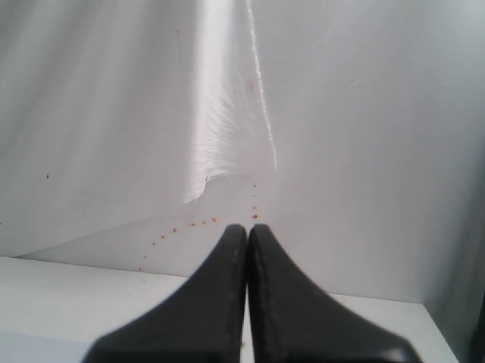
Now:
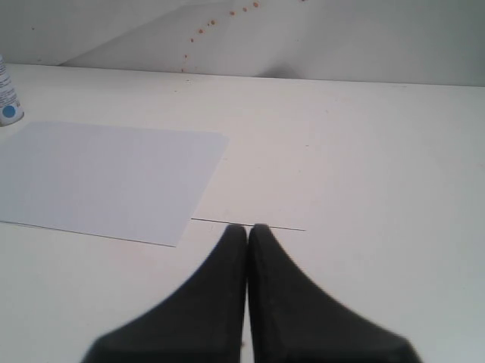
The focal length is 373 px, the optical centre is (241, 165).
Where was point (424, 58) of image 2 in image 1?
[359, 275]
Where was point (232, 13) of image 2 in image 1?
[192, 225]
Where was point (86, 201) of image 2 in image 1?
out of view
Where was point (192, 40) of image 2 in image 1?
[153, 244]
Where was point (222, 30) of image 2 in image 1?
[182, 237]
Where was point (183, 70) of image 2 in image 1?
[140, 269]
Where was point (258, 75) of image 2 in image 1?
hidden
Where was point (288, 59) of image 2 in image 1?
hidden
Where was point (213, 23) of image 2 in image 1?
[175, 230]
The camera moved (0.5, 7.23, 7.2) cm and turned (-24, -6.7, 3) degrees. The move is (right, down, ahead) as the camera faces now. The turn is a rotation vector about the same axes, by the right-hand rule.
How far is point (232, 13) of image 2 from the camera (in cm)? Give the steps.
Same point in image 1: (192, 225)
Lens distortion: small
Corrected for the turn = (192, 225) rotated by (24, 6.7, -3) degrees = (235, 67)
Shift in y = 67 − 13 = 54 px
Pixels from centre = 67 − 165 = -98 px
Depth = (focal length × move down − pixels from centre × move ahead) ÷ shift = (373 × 7.23 − (-98) × 7.2) ÷ 54 = (2696.79 − (-705.6)) ÷ 54 = 3402.39 ÷ 54 = 63.0 cm
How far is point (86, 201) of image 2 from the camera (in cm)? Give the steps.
Same point in image 1: out of view, so can't triangulate
Depth by eye ≈ 40.8 cm
